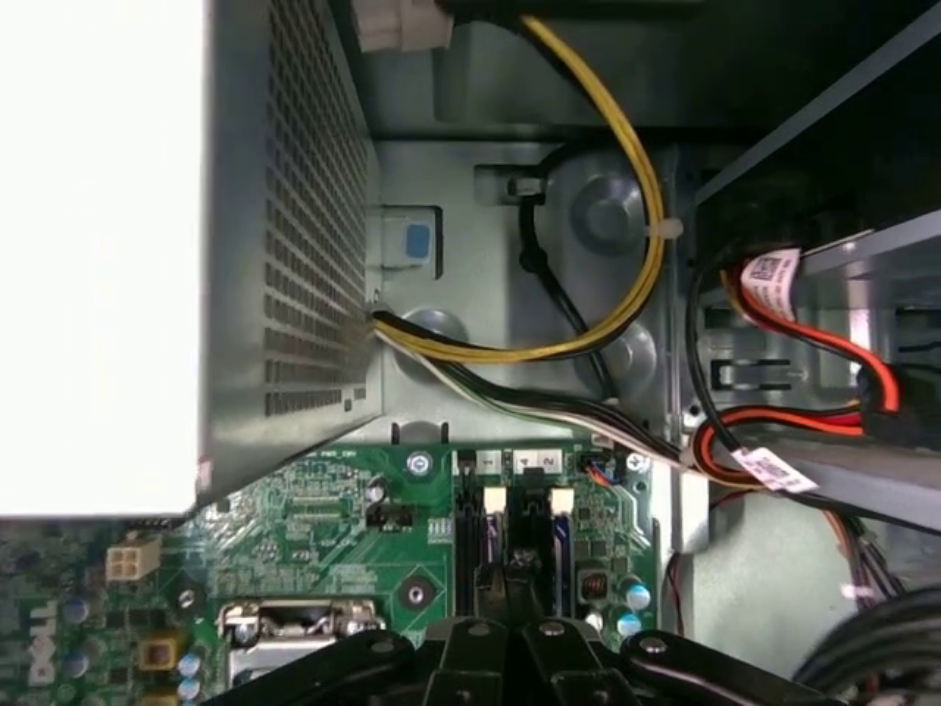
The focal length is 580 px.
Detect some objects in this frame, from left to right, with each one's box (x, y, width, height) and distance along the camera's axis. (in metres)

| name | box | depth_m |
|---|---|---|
| green motherboard | [0, 443, 657, 263] | 0.192 |
| black cable | [518, 197, 101, 202] | 0.207 |
| black cable | [531, 129, 88, 49] | 0.207 |
| black cable | [684, 252, 59, 200] | 0.145 |
| red and black cable | [687, 265, 213, 223] | 0.137 |
| black cable | [847, 516, 59, 81] | 0.154 |

